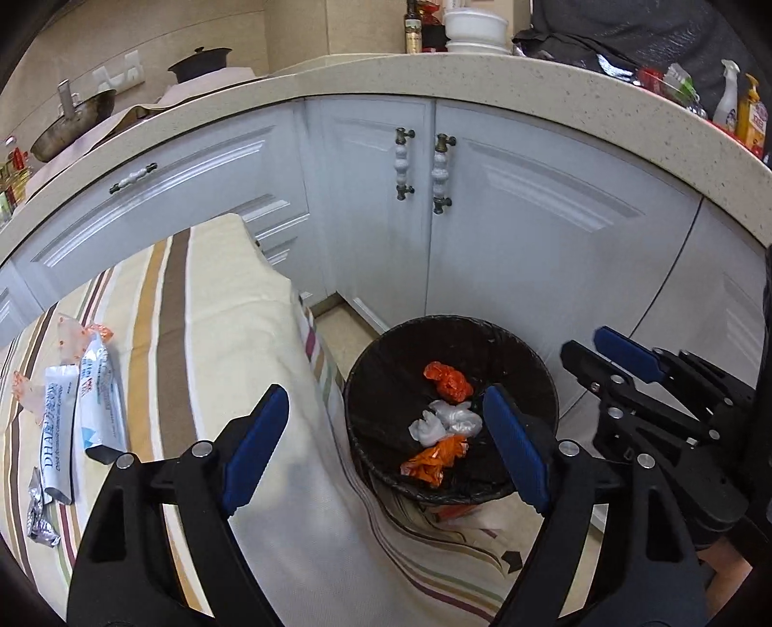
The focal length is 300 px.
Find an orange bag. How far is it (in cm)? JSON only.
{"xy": [454, 388], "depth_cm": 43.7}
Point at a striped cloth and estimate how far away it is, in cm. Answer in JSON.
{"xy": [207, 327], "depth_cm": 19.8}
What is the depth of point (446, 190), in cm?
39.9
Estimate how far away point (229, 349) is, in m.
0.182
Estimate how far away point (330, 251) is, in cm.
86.5
